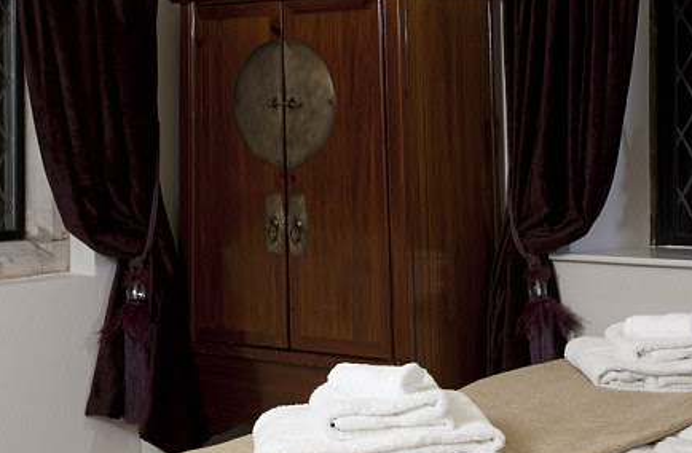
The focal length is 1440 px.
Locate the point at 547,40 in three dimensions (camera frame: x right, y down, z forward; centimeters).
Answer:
(66, -61, 468)

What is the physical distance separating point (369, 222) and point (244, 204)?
520 mm

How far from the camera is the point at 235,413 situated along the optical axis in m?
5.07

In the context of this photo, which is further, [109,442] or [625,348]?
[109,442]

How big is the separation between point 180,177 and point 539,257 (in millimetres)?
1310

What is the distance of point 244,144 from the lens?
16.2 feet

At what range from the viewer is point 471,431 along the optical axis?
2443 millimetres

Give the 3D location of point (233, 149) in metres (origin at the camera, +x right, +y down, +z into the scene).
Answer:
(-0.39, -0.27, 4.97)

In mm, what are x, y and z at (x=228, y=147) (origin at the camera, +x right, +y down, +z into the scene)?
(-405, -274, 4978)

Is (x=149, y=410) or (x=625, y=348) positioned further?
(x=149, y=410)

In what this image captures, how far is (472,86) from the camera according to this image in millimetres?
4864

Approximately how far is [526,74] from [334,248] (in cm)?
86

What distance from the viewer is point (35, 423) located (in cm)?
478

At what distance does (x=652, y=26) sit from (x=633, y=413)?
8.13ft

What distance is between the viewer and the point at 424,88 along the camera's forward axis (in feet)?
15.2

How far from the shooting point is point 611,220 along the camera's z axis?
503 cm

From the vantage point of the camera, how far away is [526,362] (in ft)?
15.7

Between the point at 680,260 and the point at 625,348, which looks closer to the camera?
the point at 625,348

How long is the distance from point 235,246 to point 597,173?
127 centimetres

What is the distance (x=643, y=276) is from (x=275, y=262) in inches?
48.4

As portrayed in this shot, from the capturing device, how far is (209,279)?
5.06m
